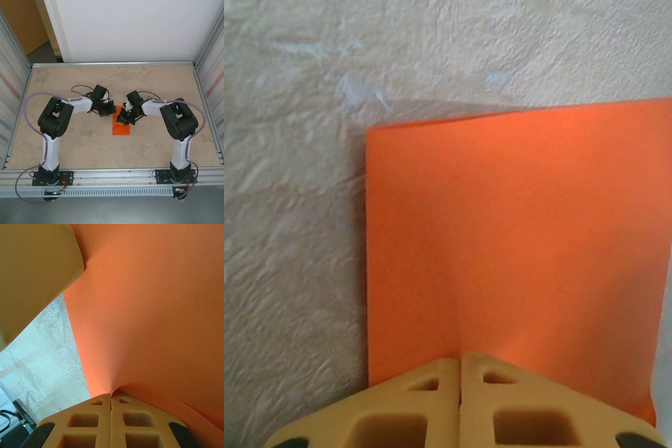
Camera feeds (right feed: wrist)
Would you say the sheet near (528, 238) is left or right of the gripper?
Right
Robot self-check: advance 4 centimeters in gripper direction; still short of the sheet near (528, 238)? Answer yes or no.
No
